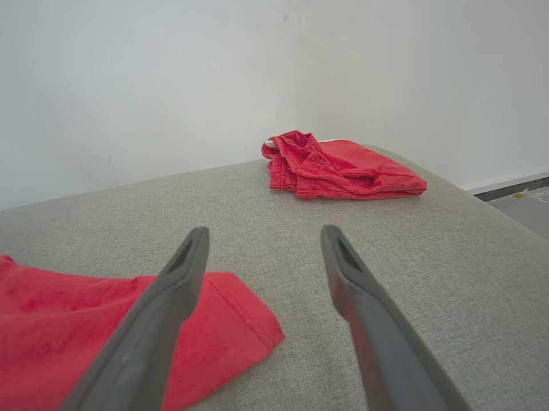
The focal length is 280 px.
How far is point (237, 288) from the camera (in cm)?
21.0
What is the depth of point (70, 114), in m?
0.492
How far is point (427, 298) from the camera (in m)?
0.206
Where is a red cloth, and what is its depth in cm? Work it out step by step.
Location: (329, 169)
Endpoints: (270, 159), (426, 188)
Apparent span = sqrt((426 - 270)**2 + (188 - 159)**2) = 159 px
Actual span ~ 17.8 cm
Distance = focal length * actual span / apparent span = 280 * 17.8 / 159 = 31.3 cm
